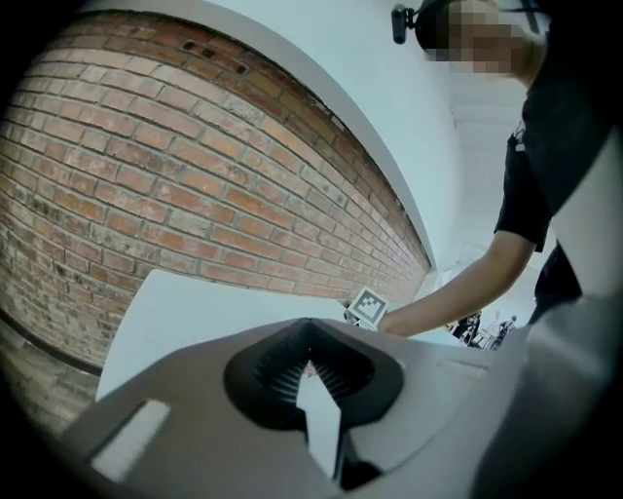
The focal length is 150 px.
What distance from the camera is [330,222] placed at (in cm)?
58.8

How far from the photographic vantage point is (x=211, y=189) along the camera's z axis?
0.333m

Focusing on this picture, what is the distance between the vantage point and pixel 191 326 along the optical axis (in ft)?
0.759

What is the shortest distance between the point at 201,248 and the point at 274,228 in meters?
0.230

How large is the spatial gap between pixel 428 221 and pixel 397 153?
71.5 centimetres

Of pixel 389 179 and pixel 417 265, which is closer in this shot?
pixel 389 179

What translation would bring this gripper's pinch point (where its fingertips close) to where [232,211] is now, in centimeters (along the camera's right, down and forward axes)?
(-22.9, -15.9, 27.3)

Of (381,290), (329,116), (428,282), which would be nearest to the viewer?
(329,116)

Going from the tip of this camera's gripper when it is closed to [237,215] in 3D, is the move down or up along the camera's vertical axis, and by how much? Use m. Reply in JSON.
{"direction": "up", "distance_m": 0.149}

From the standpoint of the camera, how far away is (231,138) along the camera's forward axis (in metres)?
0.309

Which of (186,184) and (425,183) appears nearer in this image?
(186,184)

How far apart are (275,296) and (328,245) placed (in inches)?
11.91

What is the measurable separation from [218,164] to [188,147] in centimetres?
9.3

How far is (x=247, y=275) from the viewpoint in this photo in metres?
0.473

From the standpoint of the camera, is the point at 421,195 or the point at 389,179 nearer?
the point at 389,179

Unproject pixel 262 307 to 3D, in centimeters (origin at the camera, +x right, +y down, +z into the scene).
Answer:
(-15.0, 18.5, 43.3)

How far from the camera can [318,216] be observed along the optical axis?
0.548 metres

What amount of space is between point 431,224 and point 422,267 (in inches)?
43.01

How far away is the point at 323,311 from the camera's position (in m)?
0.611

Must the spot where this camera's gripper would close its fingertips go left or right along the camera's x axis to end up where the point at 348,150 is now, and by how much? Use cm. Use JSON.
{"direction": "right", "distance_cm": 14.4}

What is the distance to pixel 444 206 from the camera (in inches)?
43.16

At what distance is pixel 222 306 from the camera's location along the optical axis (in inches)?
13.42

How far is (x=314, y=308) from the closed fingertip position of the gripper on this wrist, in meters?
0.531

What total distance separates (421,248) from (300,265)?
59.36 inches

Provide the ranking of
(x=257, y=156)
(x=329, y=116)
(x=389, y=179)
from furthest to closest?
(x=389, y=179), (x=329, y=116), (x=257, y=156)

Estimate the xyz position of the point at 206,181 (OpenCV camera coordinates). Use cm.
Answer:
(-27.0, -17.6, 31.8)

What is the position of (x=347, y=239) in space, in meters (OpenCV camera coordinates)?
(0.175, -0.046, 0.676)
